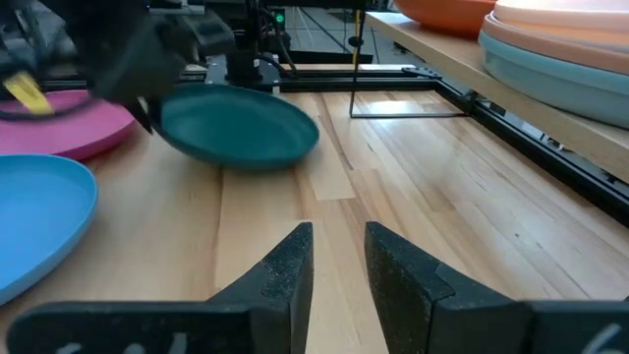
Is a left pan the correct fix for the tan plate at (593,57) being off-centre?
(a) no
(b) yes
a
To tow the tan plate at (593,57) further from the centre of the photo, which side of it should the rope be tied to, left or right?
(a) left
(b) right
b
